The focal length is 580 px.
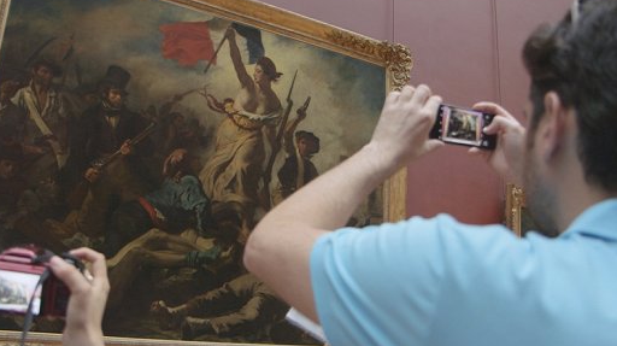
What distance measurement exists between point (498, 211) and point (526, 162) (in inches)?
164

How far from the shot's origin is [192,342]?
3.41 m

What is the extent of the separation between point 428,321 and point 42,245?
2.68 meters

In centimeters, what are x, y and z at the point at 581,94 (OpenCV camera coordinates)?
(48, -14, 103)

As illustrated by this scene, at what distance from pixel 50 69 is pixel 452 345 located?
2.96 m

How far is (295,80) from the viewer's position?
13.4 ft

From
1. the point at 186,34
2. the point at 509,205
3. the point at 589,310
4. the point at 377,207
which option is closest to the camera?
the point at 589,310

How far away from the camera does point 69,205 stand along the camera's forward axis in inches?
122

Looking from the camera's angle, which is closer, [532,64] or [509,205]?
[532,64]

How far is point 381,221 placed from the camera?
431 cm

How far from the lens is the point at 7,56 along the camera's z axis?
9.93 ft

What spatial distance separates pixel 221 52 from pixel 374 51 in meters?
1.30

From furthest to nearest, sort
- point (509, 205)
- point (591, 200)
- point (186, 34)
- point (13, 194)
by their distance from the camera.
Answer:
1. point (509, 205)
2. point (186, 34)
3. point (13, 194)
4. point (591, 200)

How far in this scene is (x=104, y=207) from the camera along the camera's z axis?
10.5ft

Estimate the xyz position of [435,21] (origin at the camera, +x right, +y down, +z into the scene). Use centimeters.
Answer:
(111, -132, 504)

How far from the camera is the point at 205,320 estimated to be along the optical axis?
349 cm

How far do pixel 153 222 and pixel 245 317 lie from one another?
86 cm

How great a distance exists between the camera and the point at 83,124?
3.21m

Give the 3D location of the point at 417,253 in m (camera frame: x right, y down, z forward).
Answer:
(0.16, 0.12, 0.86)

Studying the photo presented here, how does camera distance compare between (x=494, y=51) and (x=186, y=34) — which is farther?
(x=494, y=51)

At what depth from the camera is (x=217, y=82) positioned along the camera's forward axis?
3.73m

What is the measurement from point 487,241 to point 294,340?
10.5 ft

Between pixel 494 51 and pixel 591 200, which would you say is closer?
pixel 591 200
